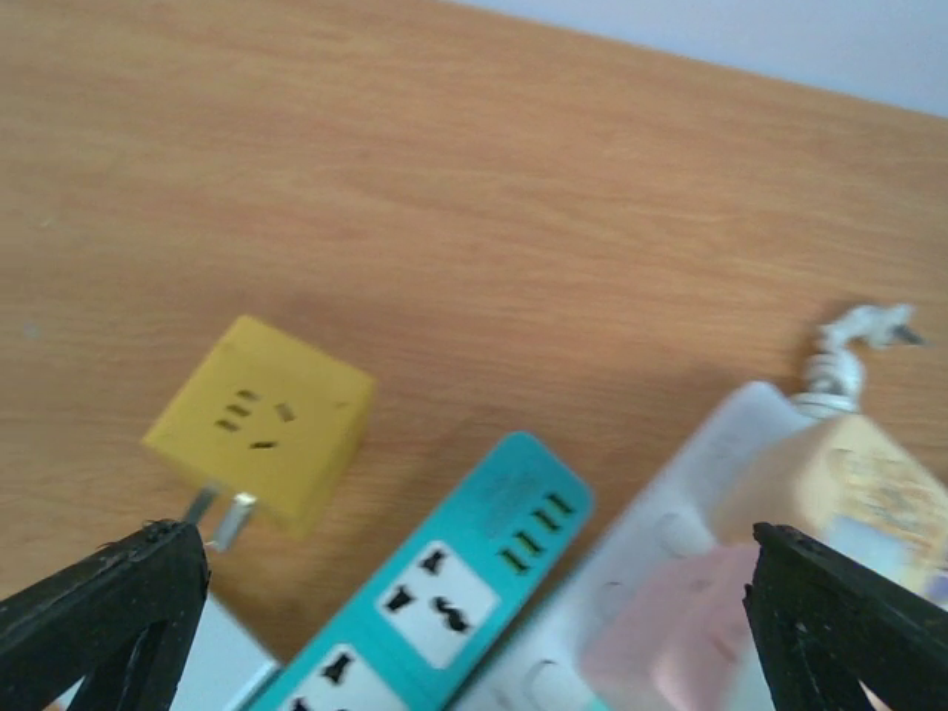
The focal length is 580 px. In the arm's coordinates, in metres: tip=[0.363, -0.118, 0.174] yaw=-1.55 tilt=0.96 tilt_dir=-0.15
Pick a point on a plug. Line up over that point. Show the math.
Plug: pixel (264, 425)
Spot straight below the gripper: (383, 611)
Gap right in the picture ≈ -0.050 m
Gap up in the picture ≈ 0.056 m
Picture right, in the arm's axes = (cos(yaw), sin(yaw)) = (cos(-1.55), sin(-1.55)) = (0.021, -1.000)
Picture up, in the arm's axes = (-sin(yaw), cos(yaw)) = (1.000, 0.021)
Move = gap right × picture right + gap up × picture up = -0.050 × (0.021, -1.000) + 0.056 × (1.000, 0.021) = (0.055, 0.051) m
Target = tip + move = (0.363, -0.118) + (0.055, 0.051) = (0.418, -0.067) m
Length of the move = √(0.055² + 0.051²) = 0.075 m
Lined up before the move (within 0.02 m)? 0.075 ≥ 0.02, so no
